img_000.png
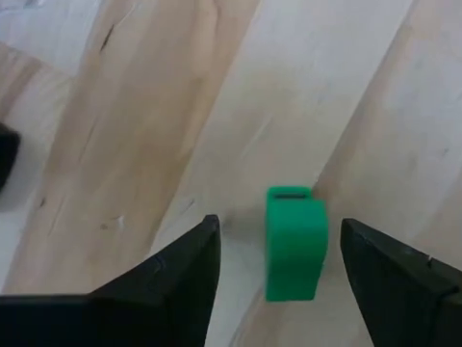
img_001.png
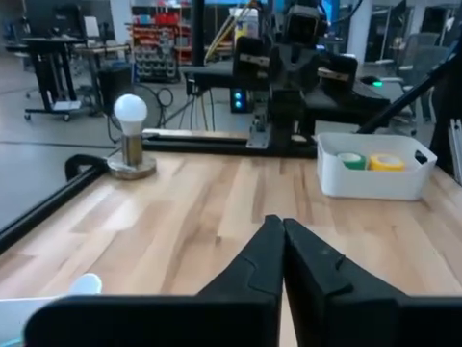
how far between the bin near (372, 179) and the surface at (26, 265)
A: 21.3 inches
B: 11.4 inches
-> A
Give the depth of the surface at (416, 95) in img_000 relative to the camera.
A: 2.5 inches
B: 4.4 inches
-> B
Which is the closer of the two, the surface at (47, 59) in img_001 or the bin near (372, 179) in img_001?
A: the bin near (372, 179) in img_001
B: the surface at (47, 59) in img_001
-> A
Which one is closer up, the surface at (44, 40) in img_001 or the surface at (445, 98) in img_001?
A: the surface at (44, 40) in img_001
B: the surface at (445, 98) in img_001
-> B
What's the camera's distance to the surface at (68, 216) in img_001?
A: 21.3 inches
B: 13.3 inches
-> A
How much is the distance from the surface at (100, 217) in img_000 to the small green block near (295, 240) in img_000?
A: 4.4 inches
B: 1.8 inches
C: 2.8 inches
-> C
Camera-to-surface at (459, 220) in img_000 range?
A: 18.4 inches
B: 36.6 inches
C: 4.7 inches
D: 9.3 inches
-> C
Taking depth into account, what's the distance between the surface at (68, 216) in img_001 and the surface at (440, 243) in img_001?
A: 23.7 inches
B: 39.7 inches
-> A
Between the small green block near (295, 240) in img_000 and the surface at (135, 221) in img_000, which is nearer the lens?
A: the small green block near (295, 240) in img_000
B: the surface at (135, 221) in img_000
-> A
